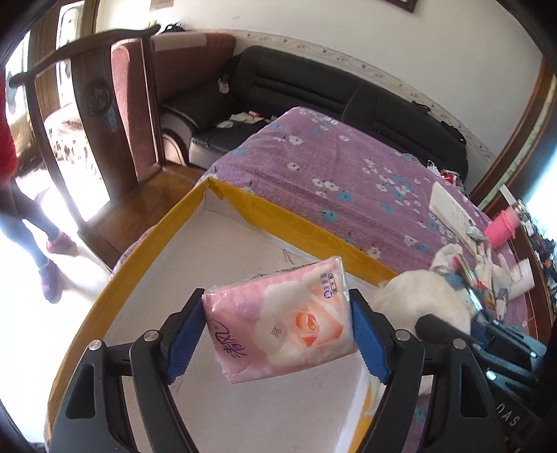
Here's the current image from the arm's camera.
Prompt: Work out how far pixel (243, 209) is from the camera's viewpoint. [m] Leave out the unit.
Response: 0.217

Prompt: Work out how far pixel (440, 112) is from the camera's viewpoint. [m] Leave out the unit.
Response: 1.071

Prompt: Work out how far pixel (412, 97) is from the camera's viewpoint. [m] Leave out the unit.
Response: 1.095

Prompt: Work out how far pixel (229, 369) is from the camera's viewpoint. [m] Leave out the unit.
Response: 0.092

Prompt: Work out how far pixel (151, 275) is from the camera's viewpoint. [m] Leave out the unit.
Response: 0.165

